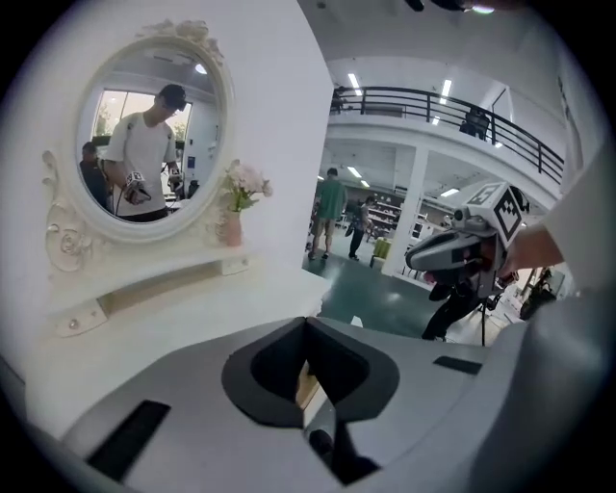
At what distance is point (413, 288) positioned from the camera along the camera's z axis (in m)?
2.301

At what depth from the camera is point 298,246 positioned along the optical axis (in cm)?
115.8

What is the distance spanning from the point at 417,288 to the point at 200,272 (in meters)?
3.203

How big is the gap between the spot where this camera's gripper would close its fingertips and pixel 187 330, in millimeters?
331

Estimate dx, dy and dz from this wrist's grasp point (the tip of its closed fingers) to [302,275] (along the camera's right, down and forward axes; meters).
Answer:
(-0.020, 0.067, 0.478)

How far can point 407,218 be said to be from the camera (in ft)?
7.073

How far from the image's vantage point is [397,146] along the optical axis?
2.119 metres

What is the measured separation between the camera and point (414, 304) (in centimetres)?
183.5

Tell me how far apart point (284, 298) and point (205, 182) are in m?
0.465

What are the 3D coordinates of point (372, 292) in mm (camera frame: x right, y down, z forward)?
(1006, 684, 2003)

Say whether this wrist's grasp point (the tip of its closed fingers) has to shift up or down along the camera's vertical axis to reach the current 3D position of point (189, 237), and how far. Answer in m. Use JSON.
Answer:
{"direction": "up", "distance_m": 0.084}

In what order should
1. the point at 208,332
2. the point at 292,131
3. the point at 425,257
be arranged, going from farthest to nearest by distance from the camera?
the point at 292,131, the point at 208,332, the point at 425,257

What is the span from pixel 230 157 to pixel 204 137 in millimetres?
115

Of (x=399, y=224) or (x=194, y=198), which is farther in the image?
(x=399, y=224)

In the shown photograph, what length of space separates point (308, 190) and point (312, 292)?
0.768 meters

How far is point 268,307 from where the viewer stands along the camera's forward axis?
38.0 cm

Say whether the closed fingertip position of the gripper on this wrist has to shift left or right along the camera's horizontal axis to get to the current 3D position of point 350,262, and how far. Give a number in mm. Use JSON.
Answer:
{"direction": "right", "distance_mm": 918}

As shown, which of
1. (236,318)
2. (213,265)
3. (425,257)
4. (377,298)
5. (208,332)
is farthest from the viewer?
(377,298)

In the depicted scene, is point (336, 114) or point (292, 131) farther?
point (336, 114)

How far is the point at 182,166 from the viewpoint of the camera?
34.0 cm

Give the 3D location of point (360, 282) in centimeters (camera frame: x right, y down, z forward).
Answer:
(87.9, 58.0, 221.0)

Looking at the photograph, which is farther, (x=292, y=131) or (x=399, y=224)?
(x=399, y=224)

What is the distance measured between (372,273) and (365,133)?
2627mm

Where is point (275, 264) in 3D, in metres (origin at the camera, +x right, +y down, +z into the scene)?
(-0.131, 0.078, 0.627)

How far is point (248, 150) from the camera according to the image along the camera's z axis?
19.49 inches

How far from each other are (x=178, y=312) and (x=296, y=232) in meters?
0.860

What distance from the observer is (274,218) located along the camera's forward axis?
2.573 feet
